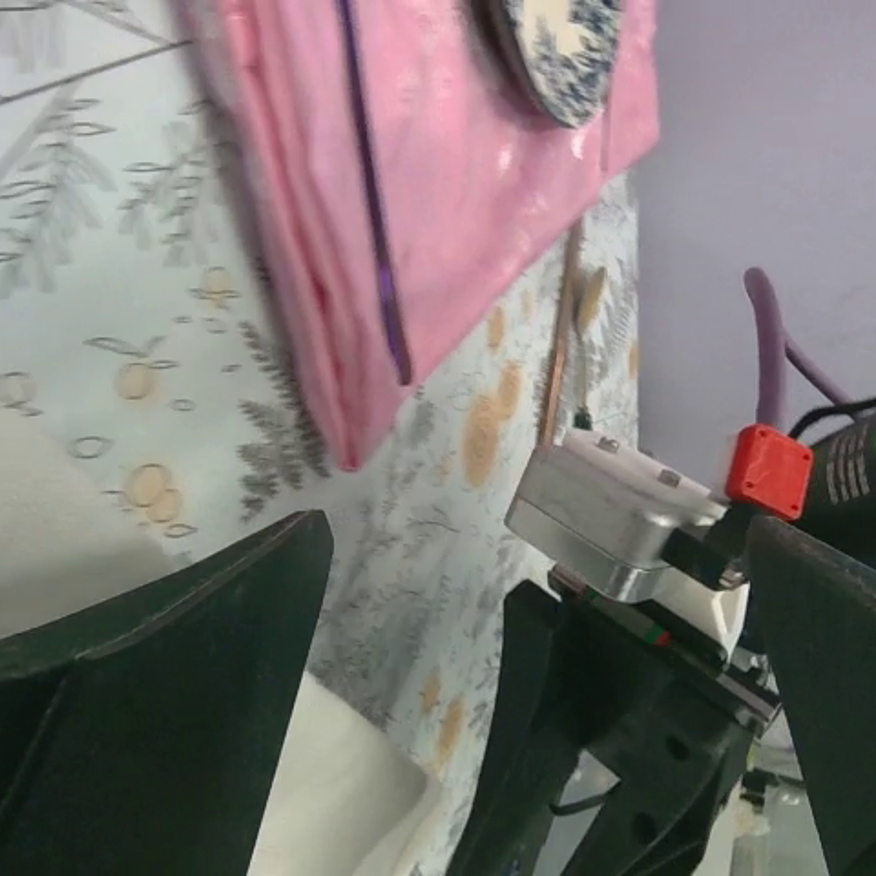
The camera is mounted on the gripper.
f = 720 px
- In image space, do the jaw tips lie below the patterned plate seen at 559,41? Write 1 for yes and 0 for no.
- 1.
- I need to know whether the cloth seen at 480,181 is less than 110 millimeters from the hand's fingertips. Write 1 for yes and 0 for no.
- 0
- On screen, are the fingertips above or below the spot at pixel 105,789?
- Above.
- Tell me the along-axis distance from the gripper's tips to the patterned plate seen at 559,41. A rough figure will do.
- Approx. 31 centimeters.
